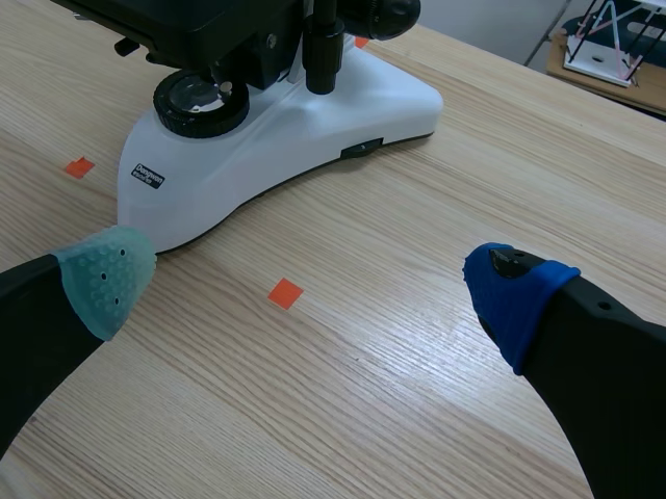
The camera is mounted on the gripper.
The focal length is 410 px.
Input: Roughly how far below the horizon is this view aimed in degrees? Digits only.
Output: 59
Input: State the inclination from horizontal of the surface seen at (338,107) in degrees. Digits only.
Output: 21
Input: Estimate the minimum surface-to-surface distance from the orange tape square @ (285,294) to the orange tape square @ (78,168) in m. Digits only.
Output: 0.195
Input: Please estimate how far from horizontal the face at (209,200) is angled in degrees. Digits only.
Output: 85
